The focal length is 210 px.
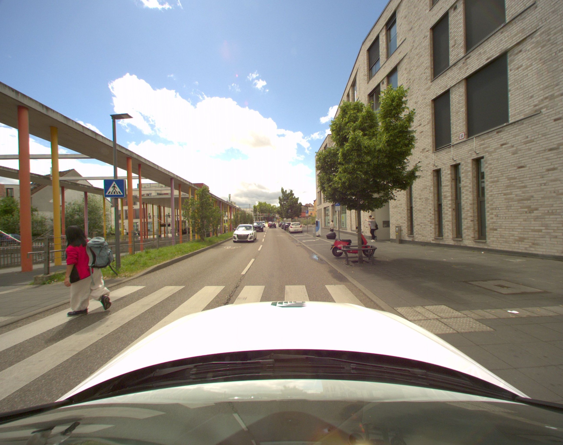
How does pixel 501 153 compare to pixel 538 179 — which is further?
pixel 501 153

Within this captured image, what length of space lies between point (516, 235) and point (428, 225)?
11.7 feet

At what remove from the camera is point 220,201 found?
122 feet

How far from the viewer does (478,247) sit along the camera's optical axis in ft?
27.4

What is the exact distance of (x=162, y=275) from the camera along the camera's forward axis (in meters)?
6.39

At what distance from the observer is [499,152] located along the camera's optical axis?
7.58m

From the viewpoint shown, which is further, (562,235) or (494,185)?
(494,185)

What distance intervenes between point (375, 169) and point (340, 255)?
3.77 metres

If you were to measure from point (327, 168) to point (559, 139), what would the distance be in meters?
6.64

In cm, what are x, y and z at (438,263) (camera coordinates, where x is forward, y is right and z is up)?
(678, 493, -135)

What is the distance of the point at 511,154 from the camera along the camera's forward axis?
722cm

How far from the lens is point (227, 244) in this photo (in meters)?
15.5

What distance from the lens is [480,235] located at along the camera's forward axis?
8446 mm

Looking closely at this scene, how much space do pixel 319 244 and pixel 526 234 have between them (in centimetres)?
924

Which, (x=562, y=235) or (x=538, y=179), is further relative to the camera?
(x=538, y=179)

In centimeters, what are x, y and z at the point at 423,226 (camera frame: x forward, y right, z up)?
(1089, 714, -25)

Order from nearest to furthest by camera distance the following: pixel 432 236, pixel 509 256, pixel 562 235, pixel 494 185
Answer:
pixel 562 235 → pixel 509 256 → pixel 494 185 → pixel 432 236

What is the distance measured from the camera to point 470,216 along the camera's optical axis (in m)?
8.59

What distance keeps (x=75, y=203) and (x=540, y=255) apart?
193ft

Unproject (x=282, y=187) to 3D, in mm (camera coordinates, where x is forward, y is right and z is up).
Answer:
(34506, -548, 5446)

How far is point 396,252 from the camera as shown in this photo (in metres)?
9.38

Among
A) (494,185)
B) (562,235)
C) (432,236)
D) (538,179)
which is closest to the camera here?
(562,235)

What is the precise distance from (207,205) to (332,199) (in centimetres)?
1009
